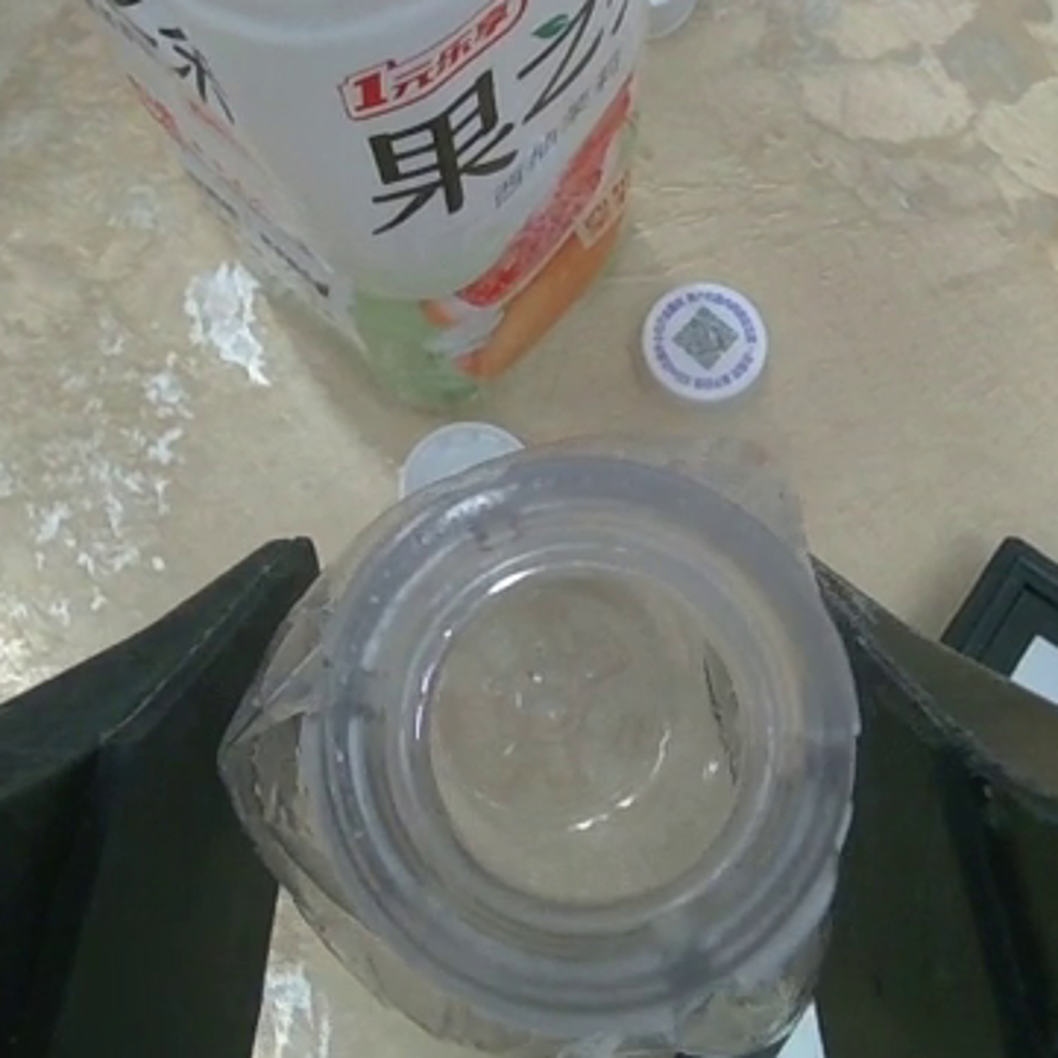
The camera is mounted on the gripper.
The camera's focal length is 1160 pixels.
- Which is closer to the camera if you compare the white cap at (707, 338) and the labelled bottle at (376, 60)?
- the labelled bottle
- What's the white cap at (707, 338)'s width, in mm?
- 29 mm
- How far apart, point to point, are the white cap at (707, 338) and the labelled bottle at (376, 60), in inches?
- 5.9 in
